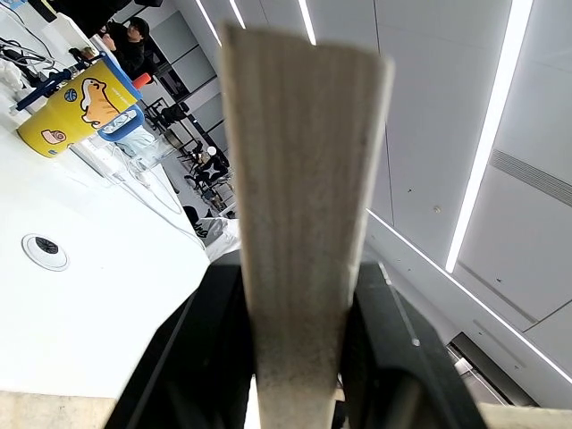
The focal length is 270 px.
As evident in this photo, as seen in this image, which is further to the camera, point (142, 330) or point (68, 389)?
point (142, 330)

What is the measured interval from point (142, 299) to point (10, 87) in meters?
0.528

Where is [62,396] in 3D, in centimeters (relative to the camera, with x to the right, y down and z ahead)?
(-18.9, 13.3, 22.0)

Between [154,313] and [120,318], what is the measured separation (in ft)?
0.265

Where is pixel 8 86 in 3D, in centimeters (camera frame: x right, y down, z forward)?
(-57.4, -30.0, 53.3)

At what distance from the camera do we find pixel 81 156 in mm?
622

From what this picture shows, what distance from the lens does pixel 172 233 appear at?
799 mm

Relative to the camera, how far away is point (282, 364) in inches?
2.77

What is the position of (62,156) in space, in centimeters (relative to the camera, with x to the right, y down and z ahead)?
(-46.9, -15.8, 55.2)

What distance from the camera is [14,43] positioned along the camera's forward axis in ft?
2.182

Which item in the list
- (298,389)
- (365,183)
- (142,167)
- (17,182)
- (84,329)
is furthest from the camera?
(142,167)

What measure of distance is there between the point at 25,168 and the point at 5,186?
84mm

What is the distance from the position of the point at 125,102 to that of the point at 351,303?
23.92 inches

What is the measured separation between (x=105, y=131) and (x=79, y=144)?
8.2cm

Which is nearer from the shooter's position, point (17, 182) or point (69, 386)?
point (69, 386)

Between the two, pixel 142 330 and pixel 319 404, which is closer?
pixel 319 404

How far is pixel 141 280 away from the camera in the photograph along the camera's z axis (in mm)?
492

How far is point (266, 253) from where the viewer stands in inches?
2.23

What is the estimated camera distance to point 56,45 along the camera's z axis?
1.104 m

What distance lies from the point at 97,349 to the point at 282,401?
0.334 m

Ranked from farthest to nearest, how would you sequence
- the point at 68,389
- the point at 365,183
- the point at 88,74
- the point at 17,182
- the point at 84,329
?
the point at 88,74 > the point at 17,182 > the point at 84,329 > the point at 68,389 > the point at 365,183

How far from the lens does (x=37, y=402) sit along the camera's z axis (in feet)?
0.658

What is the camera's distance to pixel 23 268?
0.979ft
